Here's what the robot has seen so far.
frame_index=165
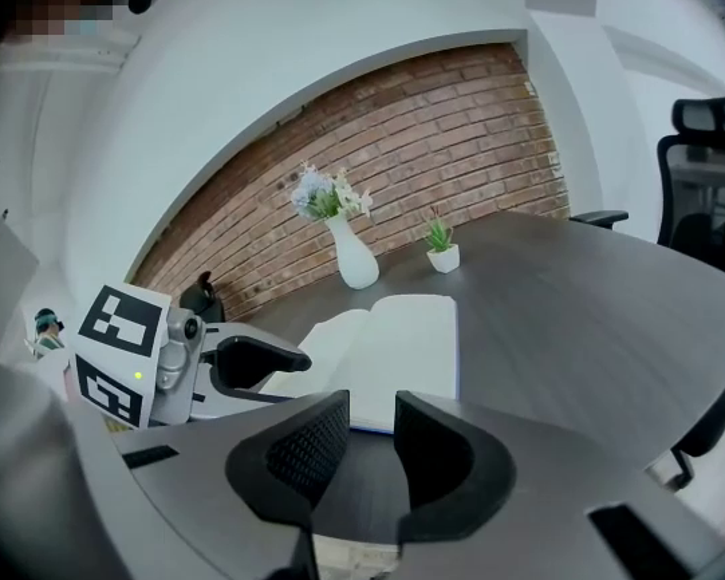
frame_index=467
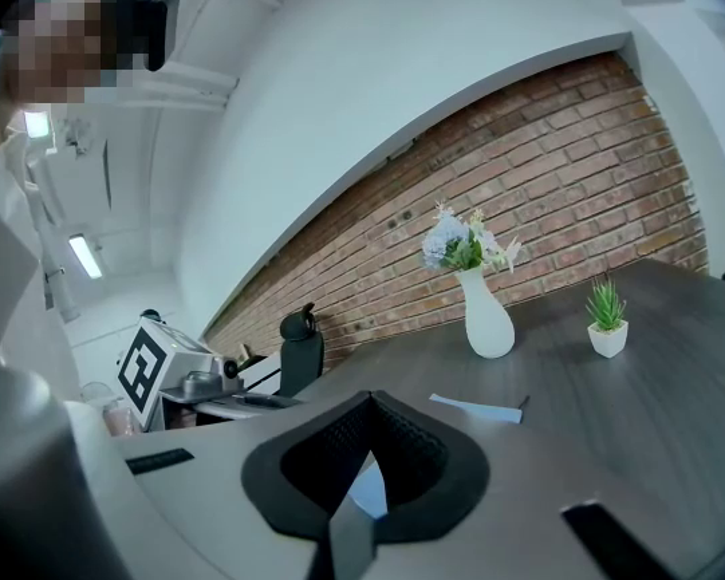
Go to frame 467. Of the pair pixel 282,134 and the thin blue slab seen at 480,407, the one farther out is pixel 282,134.
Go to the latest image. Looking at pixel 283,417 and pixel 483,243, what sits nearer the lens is pixel 283,417.
